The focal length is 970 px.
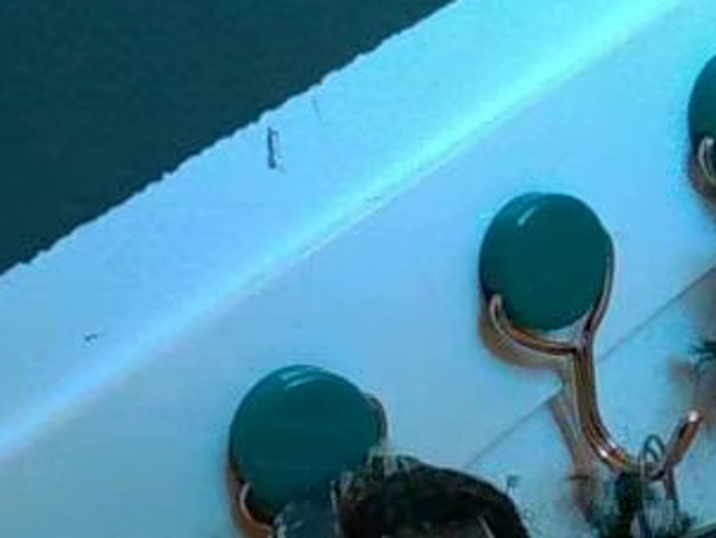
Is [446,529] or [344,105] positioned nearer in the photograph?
[446,529]

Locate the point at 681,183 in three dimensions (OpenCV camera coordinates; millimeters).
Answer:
(49, -12, 154)

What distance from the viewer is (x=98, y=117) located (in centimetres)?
11.5

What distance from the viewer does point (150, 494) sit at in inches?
4.62

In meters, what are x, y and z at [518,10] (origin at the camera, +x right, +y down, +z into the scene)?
(0.022, -0.035, 0.141)

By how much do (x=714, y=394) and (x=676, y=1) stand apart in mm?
61

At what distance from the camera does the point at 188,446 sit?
0.12 metres

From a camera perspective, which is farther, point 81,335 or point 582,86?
point 582,86

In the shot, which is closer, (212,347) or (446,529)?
(446,529)

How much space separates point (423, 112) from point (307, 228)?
0.91 inches

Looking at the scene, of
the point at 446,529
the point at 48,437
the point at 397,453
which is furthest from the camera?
the point at 397,453

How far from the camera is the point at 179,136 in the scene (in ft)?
0.39

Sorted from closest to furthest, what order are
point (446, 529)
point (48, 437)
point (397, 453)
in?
point (446, 529)
point (48, 437)
point (397, 453)

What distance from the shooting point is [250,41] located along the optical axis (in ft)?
0.41

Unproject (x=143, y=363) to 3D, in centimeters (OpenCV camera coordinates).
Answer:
(-2.7, 1.2, 11.6)

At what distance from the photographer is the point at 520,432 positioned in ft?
0.48

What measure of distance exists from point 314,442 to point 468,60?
57 mm

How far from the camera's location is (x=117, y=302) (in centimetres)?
11.6

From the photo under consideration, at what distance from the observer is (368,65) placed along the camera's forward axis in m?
0.13

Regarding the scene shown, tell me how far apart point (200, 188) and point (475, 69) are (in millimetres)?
43

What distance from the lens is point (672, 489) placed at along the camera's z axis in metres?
0.15

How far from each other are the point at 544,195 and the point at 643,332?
3.1cm

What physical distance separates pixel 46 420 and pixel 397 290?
0.05 metres
